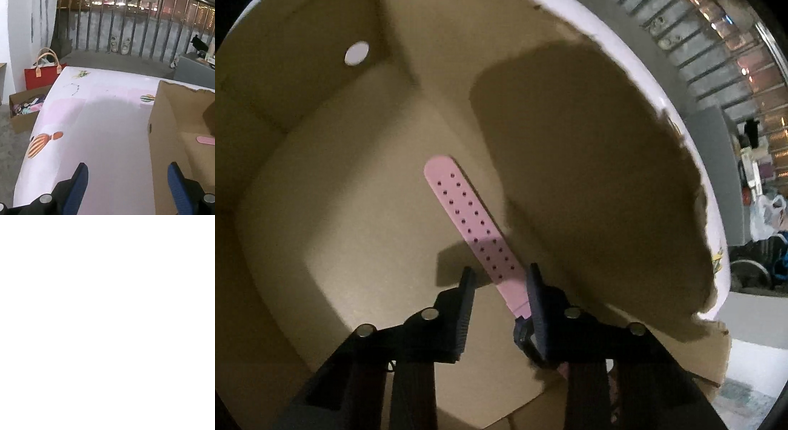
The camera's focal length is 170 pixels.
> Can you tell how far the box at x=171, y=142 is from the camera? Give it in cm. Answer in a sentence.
The box at x=171, y=142 has a depth from the camera of 18.4 centimeters.
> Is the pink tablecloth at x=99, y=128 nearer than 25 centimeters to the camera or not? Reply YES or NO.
NO
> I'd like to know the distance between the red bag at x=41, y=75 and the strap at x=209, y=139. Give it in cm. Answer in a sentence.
Between the red bag at x=41, y=75 and the strap at x=209, y=139, the distance is 109.8 centimeters.
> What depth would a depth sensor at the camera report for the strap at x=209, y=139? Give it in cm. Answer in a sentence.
The estimated depth of the strap at x=209, y=139 from the camera is 31.4 centimeters.
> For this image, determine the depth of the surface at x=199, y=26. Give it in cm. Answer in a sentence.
The surface at x=199, y=26 lies at roughly 185.6 centimeters from the camera.
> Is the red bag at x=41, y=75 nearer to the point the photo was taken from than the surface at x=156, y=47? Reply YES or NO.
YES
